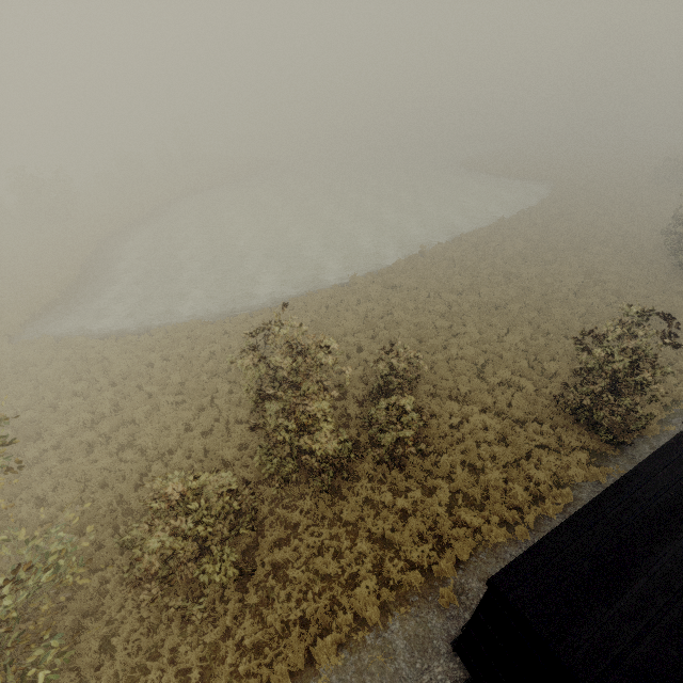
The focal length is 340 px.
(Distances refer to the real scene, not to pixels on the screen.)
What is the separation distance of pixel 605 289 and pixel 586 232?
10.4 metres

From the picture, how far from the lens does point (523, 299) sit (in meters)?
20.7

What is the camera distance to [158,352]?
17953 millimetres

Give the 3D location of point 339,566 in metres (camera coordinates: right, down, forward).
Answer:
(-0.05, 6.49, 9.86)

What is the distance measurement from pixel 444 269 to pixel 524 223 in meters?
12.1

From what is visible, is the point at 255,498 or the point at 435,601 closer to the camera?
the point at 435,601

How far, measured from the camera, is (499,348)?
16.6m

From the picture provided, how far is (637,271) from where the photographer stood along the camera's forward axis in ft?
72.8

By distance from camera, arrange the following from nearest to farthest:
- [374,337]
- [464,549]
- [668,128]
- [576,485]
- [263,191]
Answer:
[464,549] < [576,485] < [374,337] < [263,191] < [668,128]

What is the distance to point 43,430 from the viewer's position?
14.1 m

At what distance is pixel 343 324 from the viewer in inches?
771

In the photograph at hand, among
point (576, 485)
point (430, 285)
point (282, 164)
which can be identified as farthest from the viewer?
point (282, 164)

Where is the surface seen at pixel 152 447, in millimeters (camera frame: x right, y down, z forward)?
(-7350, 4120, 13250)

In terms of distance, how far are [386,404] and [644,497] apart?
7530mm

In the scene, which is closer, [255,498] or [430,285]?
[255,498]

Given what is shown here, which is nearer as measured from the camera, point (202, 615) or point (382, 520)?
point (202, 615)

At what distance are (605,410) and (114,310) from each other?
27054 millimetres

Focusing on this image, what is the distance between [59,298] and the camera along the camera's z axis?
951 inches

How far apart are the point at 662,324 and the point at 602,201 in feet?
77.7

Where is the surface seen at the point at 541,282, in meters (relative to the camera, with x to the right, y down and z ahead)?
(12.71, -3.76, 21.69)

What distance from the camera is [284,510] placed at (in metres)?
11.1
